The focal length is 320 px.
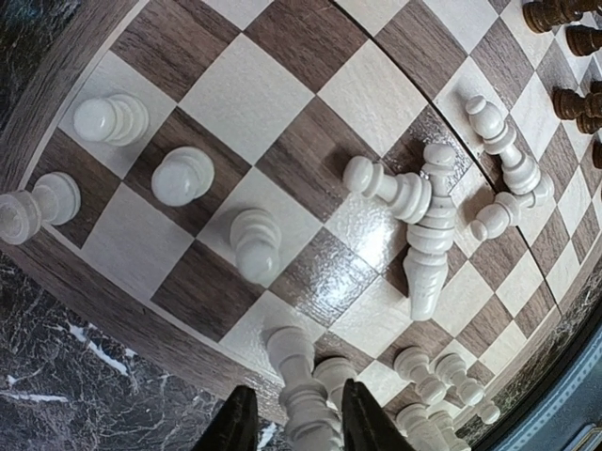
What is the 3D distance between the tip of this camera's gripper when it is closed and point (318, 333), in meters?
0.032

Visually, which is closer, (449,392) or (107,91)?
(107,91)

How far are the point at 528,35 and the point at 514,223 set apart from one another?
87 mm

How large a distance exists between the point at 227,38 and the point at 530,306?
0.193m

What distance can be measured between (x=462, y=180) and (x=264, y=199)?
0.076 meters

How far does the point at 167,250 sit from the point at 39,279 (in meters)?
0.057

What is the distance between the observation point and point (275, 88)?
3.63 inches

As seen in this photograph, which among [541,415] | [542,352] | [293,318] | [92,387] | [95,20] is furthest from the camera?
[541,415]

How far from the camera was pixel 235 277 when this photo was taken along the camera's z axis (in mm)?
108

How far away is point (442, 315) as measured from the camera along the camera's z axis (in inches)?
5.14

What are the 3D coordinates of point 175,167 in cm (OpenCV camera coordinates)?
(-2.7, -1.3, 6.9)

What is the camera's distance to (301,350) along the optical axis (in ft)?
0.346

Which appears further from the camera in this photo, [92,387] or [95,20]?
[92,387]

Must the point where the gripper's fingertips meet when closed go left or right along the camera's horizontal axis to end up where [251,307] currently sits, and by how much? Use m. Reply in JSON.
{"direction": "left", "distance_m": 0.017}

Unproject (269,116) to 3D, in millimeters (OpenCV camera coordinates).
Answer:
(-7, -33, 95)

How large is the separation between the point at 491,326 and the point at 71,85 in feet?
0.682

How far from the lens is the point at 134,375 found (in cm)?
14.1

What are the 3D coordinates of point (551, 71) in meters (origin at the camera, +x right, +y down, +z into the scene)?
(0.123, -0.074, 0.107)

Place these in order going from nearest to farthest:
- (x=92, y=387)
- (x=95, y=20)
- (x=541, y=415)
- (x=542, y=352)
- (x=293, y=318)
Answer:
(x=95, y=20) → (x=293, y=318) → (x=92, y=387) → (x=542, y=352) → (x=541, y=415)

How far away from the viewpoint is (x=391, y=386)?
0.456ft

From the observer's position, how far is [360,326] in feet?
0.405

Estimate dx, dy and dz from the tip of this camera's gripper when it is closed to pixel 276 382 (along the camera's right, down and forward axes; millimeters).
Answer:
(-10, 12, 33)

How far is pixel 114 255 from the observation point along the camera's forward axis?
0.098m

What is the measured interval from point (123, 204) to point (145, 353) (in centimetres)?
6.0

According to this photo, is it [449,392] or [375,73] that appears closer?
[375,73]

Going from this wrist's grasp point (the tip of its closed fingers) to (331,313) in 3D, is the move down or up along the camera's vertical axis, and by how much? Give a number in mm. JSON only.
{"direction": "up", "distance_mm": 21}

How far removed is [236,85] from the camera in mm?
90
